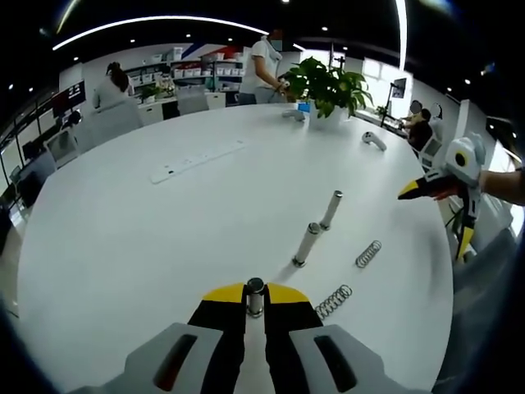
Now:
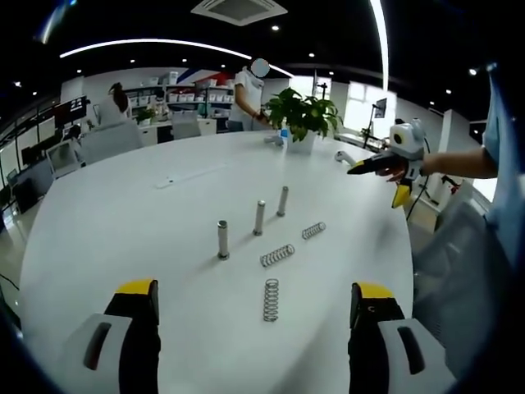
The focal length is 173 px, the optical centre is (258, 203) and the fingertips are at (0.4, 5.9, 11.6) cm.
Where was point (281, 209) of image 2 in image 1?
[328, 219]
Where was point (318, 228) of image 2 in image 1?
[373, 252]
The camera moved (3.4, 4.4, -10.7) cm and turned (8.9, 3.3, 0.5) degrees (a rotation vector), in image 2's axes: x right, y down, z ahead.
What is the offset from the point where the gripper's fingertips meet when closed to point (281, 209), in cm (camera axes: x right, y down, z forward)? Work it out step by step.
In image 1: (328, 219)
Lens distortion: small
With the camera's turn undone = (328, 219) rotated by (-8.9, -3.3, -0.5) degrees = (319, 245)
Disparity in x = 319 - 281 = 38 px
Pixels from centre = 319 - 258 = 61 px
Depth = (focal length × move right - pixels from centre × move ahead) / disparity = (173 × 3.4 - 61 × (-10.7)) / 38 = (588.2 - (-652.7)) / 38 = 1240.9 / 38 = 32.7 cm
Right of the camera = (x - centre x) × depth / focal length = (281 - 258) × 32.7 / 173 = 4.3 cm
Down from the camera = (y - centre y) × depth / focal length = (209 - 203) × 32.7 / 173 = 1.1 cm
Offset = (right, down, depth) - fingertips = (4.3, 1.1, 32.7) - (0.4, 5.9, 11.6) = (3.9, -4.8, 21.1) cm
Would closing now pinch that exact spot? no
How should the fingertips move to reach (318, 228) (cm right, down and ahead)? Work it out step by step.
In image 1: (373, 252)
Lens distortion: too large to triangulate
Depth ≈ 29.3 cm
Right of the camera ≈ 10.7 cm
Down from the camera ≈ 4.4 cm
Offset = (right, down, depth) - fingertips = (10.7, 4.4, 29.3) - (0.4, 5.9, 11.6) = (10.3, -1.5, 17.7) cm
Would closing now pinch that exact spot? no
